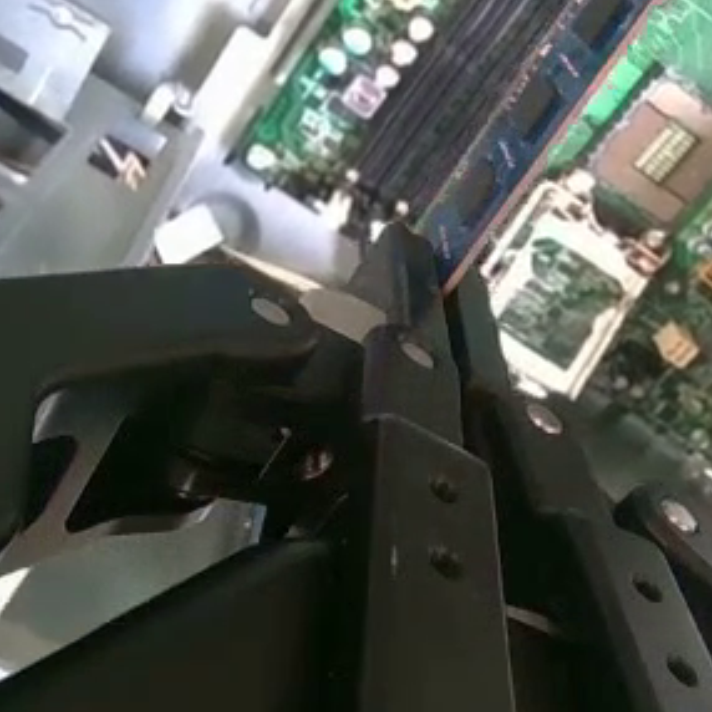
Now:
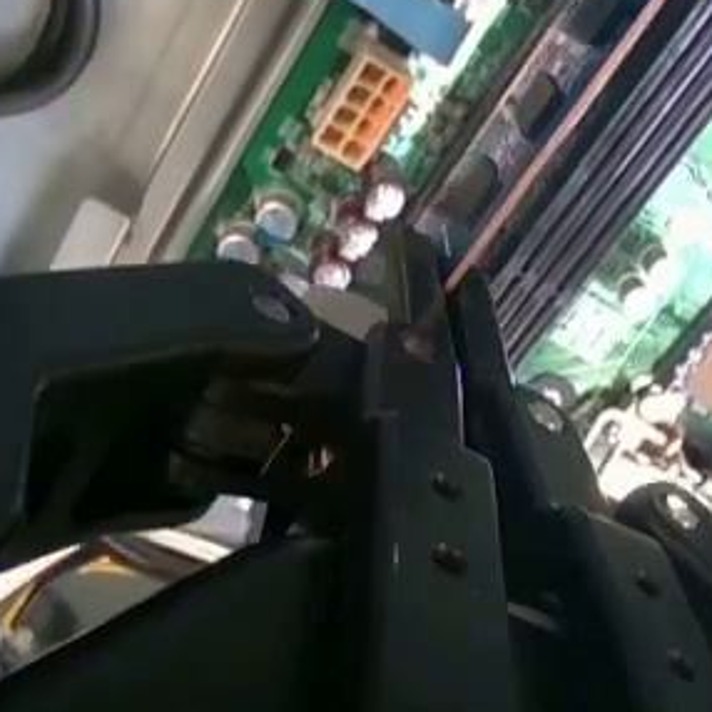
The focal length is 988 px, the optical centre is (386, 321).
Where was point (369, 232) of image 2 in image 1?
[412, 49]
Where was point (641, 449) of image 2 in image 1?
[567, 209]
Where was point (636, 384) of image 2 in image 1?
[565, 168]
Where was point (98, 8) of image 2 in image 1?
out of view
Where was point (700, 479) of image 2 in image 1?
[602, 229]
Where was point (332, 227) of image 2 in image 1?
[388, 48]
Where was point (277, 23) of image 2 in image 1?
out of view
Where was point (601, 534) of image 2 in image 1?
on the gripper
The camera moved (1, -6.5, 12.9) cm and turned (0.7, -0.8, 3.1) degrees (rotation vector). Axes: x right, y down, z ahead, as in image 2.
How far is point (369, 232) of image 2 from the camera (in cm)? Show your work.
In image 1: (412, 49)
Lens distortion: small
Corrected for the turn = (412, 49) rotated by (-0.7, 0.8, -3.1) degrees = (411, 60)
Shift in y = 60 − 232 = -172 px
Pixels from centre = 60 − 321 = -261 px
Depth = (focal length × move down − pixels from centre × move ahead) ÷ shift = (988 × (-6.5) − (-261) × 12.9) ÷ (-172) = (-6422 − (-3366.9)) ÷ (-172) = -3055.1 ÷ (-172) = 17.8 cm
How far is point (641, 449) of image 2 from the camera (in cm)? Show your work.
In image 1: (567, 209)
Lens distortion: small
Corrected for the turn = (567, 209) rotated by (-0.7, 0.8, -3.1) degrees = (575, 211)
Shift in y = 211 − 449 = -238 px
Pixels from centre = 211 − 321 = -110 px
Depth = (focal length × move down − pixels from centre × move ahead) ÷ shift = (988 × (-6.5) − (-110) × 12.9) ÷ (-238) = (-6422 − (-1419)) ÷ (-238) = -5003 ÷ (-238) = 21.0 cm
